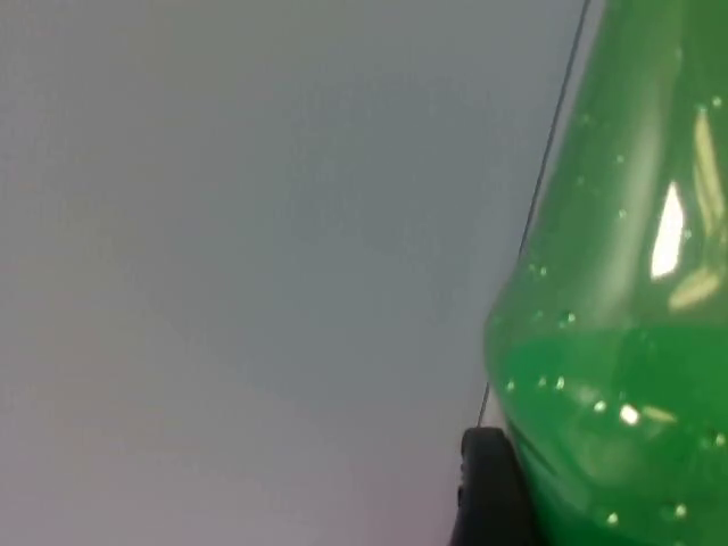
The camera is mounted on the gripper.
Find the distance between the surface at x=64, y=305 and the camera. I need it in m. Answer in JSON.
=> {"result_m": 0.401}
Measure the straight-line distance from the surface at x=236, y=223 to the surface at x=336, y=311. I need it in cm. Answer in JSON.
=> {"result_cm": 8.6}
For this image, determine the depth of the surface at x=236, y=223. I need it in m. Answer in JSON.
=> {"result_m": 0.405}
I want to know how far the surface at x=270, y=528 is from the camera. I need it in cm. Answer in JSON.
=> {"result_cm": 50.6}
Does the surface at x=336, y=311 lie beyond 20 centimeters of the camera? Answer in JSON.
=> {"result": true}
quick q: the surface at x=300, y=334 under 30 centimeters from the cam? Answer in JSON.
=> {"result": false}
